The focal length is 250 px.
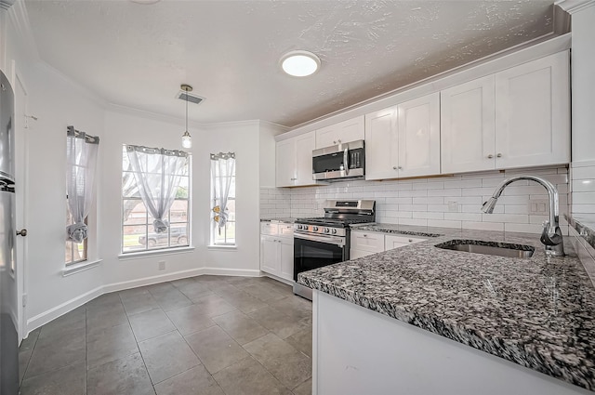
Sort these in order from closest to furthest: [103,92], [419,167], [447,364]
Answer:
1. [447,364]
2. [419,167]
3. [103,92]

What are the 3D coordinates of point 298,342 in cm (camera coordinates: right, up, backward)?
(1, -124, -212)

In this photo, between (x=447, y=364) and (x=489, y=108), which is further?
(x=489, y=108)

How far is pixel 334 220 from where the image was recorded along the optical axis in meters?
3.17

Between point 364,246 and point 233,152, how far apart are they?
2609 mm

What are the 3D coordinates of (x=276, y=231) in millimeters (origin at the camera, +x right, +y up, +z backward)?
(-311, -512, -3684)

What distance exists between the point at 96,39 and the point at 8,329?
6.83 feet

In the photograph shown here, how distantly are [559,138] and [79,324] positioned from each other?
4.33 meters

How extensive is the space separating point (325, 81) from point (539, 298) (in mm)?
2558

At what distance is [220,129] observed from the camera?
13.5 ft

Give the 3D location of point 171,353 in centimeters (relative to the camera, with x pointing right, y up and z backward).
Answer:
(-100, -124, -196)

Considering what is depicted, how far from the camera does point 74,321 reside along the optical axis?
247 centimetres

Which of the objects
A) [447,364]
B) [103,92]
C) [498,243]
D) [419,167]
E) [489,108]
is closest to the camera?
[447,364]

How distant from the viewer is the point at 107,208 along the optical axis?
3275 millimetres

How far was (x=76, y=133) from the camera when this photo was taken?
2.83 meters

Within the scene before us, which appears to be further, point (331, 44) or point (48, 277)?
point (48, 277)

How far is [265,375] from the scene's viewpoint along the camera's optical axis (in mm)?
1726

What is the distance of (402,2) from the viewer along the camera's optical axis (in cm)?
162

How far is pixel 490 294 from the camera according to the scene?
657 millimetres

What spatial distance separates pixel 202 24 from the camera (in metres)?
1.84

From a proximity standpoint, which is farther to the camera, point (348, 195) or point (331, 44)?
point (348, 195)

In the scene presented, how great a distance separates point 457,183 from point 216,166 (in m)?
3.46

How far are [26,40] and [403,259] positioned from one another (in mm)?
3199
